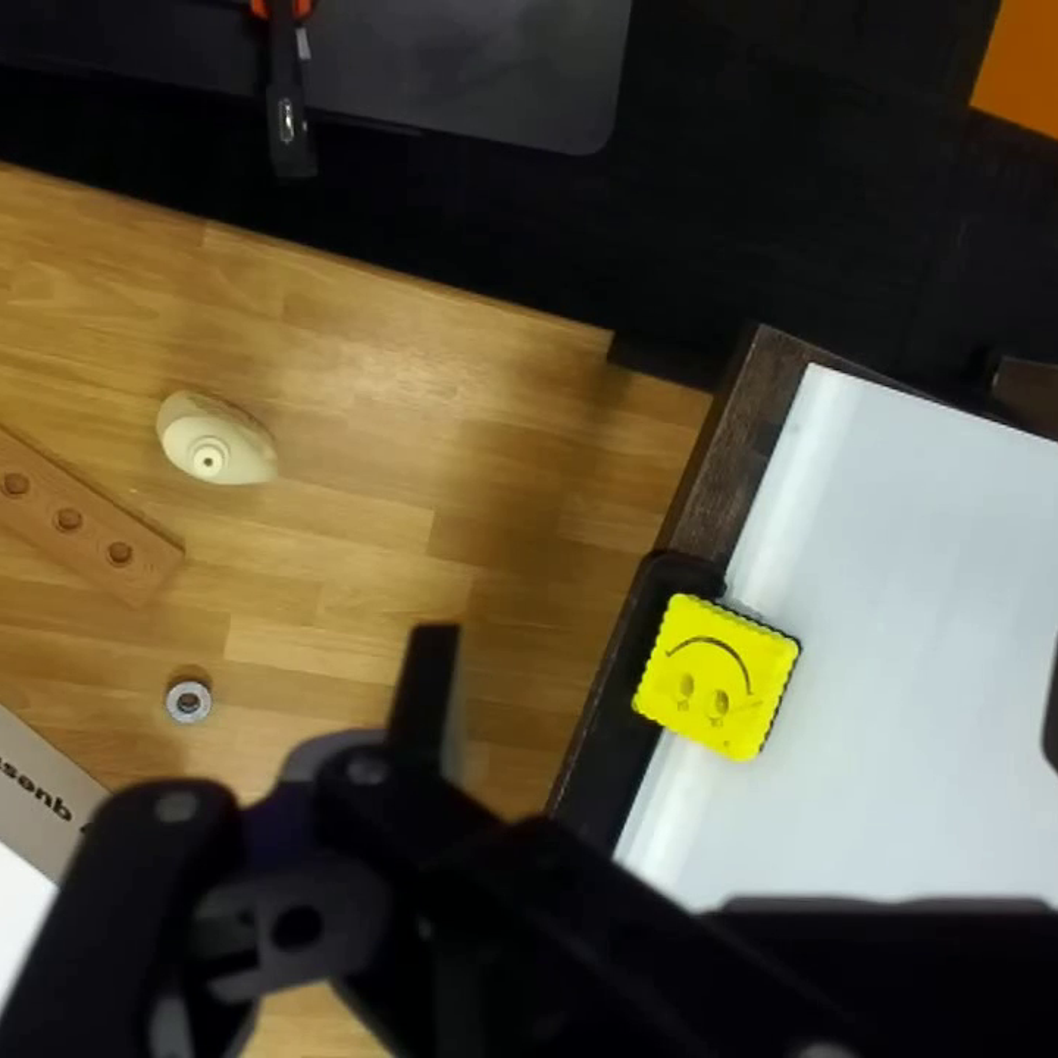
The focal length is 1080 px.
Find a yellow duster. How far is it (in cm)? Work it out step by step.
Position in the image: (717, 676)
Opposite edges: (653, 649), (777, 705)
Span in pixels = sqrt((777 - 653)^2 + (705 - 649)^2) = 136 px
Actual span ≈ 5.2 cm
Distance from the camera = focal length * actual span / span in pixels = 1080 * 5.2 / 136 = 41.3 cm
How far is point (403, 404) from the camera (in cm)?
59.0
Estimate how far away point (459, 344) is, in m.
0.589
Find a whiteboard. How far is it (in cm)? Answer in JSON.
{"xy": [911, 588], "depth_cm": 39.7}
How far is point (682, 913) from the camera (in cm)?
8.8
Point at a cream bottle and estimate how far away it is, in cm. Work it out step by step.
Position in the image: (216, 438)
Opposite edges: (155, 421), (278, 462)
Span in pixels = sqrt((278 - 155)^2 + (462 - 421)^2) = 130 px
Actual span ≈ 5.9 cm
Distance from the camera = focal length * actual span / span in pixels = 1080 * 5.9 / 130 = 49.0 cm
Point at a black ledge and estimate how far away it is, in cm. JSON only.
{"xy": [607, 781], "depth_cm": 45.5}
